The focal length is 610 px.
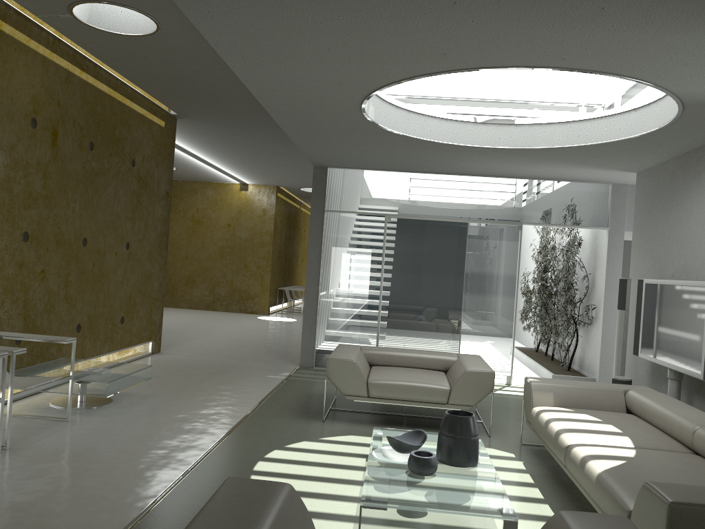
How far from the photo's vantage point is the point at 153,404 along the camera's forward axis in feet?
18.4

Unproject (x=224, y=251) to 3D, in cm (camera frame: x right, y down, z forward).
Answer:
(-328, -33, 1559)

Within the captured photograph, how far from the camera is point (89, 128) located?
247 inches

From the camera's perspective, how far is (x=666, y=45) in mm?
3300

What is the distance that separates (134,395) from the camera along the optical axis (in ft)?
19.4

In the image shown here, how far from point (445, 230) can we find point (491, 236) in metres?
0.59

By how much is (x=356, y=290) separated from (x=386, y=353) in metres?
2.13

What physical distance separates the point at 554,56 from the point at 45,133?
4430mm

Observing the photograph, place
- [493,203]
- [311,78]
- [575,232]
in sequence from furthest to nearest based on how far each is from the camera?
[575,232]
[493,203]
[311,78]

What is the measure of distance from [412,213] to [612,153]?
2708 millimetres

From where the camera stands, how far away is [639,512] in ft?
8.58

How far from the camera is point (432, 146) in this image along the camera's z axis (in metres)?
6.38

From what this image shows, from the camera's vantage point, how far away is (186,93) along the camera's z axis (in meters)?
7.24

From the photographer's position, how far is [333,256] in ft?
26.8

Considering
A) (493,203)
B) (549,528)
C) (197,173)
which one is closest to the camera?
(549,528)

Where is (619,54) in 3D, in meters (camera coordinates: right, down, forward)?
(1.52, -1.19, 3.46)

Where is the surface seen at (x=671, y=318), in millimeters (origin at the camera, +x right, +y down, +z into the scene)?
(2819, 477, 5394)

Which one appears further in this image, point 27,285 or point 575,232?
point 575,232

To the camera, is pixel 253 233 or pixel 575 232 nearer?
pixel 575 232

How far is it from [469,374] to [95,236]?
4.17 metres

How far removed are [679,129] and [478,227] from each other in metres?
3.21

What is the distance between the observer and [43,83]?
5.46 meters

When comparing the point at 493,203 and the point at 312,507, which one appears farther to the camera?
the point at 493,203
